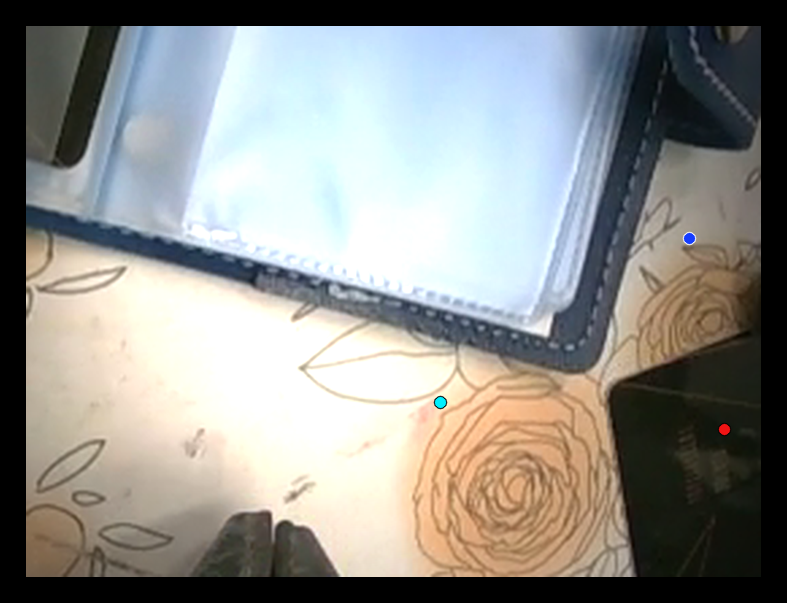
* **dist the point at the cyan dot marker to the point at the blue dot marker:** 5.2cm
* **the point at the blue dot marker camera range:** 18.5cm
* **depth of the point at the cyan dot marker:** 16.8cm
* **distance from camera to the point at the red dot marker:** 19.4cm
